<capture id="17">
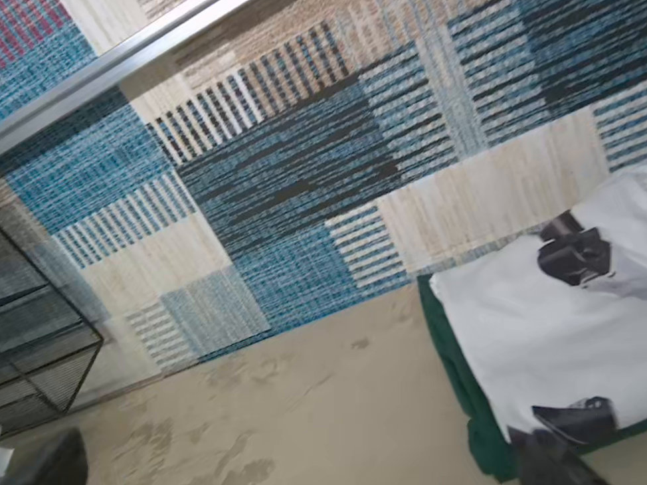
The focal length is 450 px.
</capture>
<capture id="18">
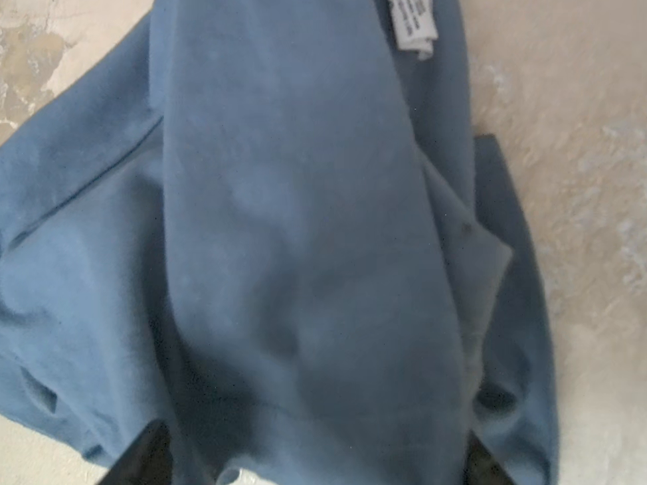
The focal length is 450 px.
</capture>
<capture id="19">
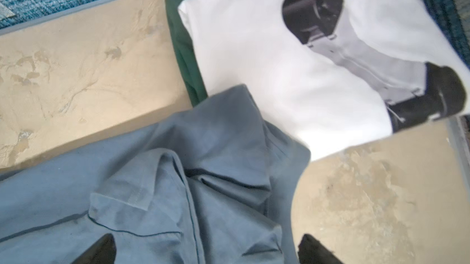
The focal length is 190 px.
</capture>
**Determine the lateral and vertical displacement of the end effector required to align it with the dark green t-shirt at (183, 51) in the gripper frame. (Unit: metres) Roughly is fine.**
left by 0.02, then up by 0.08

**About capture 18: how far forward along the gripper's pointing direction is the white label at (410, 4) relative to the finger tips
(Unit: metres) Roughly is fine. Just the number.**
0.08

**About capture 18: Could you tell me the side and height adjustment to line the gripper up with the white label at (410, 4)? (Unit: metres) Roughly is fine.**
right by 0.03, then up by 0.08

